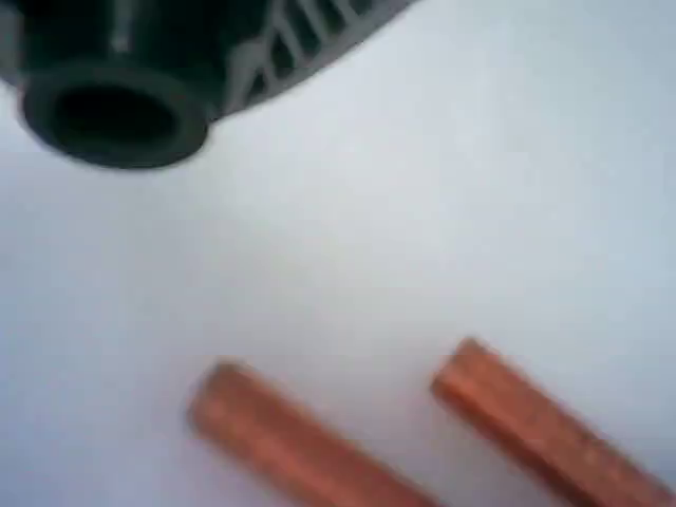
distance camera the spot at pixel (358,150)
147 mm.
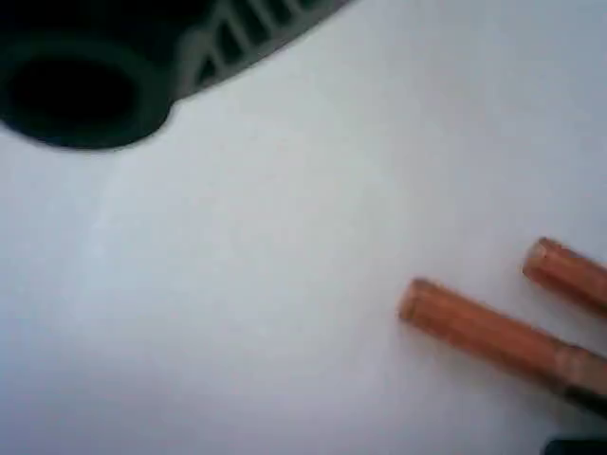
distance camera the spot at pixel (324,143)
169 mm.
